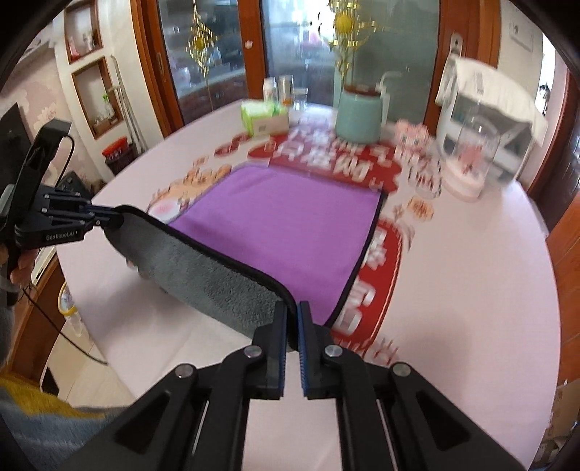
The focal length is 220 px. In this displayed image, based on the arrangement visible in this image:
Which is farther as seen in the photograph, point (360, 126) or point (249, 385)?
point (360, 126)

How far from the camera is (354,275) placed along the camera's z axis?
0.268 meters

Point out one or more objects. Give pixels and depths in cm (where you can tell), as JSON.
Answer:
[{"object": "white appliance", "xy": [489, 116]}, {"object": "table", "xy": [471, 290], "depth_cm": 24.0}, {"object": "towel", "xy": [290, 225], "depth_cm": 31.8}, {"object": "glass dome", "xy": [471, 163]}]

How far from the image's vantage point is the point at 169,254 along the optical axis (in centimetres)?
17.2

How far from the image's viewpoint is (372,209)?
13.03 inches

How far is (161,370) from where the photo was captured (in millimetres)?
201

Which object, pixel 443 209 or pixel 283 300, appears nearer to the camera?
pixel 283 300

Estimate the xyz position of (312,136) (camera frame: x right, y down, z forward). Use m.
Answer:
(0.054, -0.283, 0.505)

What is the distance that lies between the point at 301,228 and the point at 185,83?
148.1cm

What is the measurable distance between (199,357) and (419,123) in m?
0.848

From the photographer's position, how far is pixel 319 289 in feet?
0.846

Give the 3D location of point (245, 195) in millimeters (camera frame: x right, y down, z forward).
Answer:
(-76, -90, 363)

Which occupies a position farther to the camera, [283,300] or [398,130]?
[398,130]

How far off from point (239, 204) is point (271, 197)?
55 mm

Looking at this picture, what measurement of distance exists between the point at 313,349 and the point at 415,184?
0.423 metres

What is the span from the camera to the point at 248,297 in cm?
13.6

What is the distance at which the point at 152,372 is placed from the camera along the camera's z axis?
19.8 cm

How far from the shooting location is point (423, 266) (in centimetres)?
27.2
